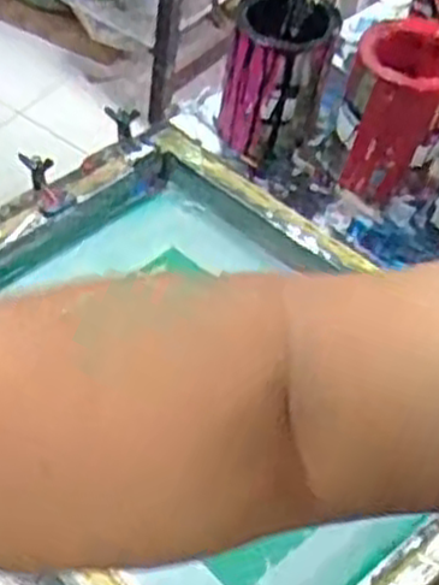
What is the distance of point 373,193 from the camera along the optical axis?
994 millimetres

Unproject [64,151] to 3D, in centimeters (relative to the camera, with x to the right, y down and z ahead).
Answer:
(-39.3, -35.5, 220.7)

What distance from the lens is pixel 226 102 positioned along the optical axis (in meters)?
0.984

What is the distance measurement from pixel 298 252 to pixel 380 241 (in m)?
0.122

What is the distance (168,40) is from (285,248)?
1.527 meters

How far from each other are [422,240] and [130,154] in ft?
1.036

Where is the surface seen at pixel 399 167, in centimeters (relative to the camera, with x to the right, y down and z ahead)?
(18.5, -12.9, 97.2)

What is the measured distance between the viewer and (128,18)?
2.258 m

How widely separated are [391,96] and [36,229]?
0.366m

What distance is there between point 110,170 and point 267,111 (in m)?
0.185

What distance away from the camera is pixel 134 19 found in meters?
2.260

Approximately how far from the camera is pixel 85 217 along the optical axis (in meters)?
0.882

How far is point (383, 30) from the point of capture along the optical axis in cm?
88.9

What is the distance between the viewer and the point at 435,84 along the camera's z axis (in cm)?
89.4

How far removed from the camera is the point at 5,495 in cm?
21.3

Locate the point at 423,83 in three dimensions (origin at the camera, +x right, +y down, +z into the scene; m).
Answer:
(0.189, -0.196, 0.889)

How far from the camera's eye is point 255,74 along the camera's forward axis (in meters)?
0.947
